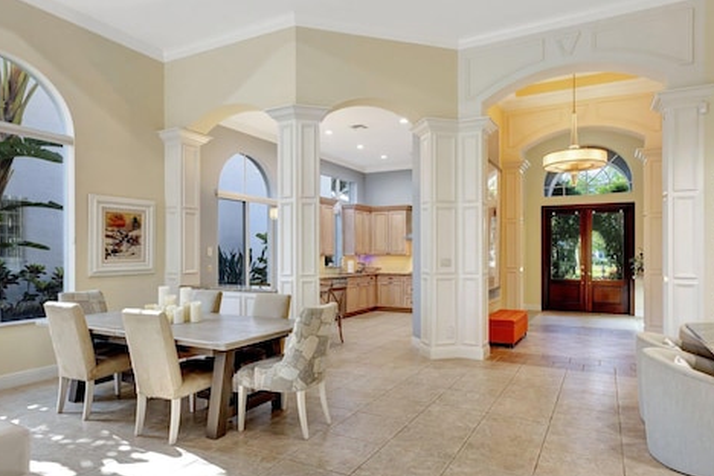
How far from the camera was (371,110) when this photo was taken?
23.2 feet

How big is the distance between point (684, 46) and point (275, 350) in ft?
16.3

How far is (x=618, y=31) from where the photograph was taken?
4.84 meters

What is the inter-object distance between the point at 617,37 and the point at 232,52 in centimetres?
444

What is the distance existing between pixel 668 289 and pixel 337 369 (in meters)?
3.59

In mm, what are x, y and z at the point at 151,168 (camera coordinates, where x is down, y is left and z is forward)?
(-905, 2688, 6038)

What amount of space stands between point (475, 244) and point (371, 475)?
11.1ft

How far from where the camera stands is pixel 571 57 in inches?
199

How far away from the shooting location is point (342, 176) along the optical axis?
1072cm

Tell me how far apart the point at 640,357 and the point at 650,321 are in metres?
4.79

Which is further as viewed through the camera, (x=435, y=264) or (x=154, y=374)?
(x=435, y=264)

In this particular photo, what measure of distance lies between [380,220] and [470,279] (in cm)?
542

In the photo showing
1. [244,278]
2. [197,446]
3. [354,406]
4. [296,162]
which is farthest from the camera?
[244,278]

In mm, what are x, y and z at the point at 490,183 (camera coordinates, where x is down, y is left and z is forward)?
(-859, -2142, 7182)

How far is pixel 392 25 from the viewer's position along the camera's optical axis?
533cm

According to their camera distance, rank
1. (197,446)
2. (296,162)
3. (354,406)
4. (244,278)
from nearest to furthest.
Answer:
(197,446) → (354,406) → (296,162) → (244,278)

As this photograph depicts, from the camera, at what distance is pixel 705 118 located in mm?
4337

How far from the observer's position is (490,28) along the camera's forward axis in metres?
5.32

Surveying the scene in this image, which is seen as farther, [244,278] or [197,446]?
[244,278]

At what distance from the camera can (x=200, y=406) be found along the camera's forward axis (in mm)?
3955

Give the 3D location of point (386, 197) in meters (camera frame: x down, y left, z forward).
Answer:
(-1.00, -0.75, 11.25)

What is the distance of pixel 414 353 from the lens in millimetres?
5833

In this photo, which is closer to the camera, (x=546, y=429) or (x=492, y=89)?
(x=546, y=429)
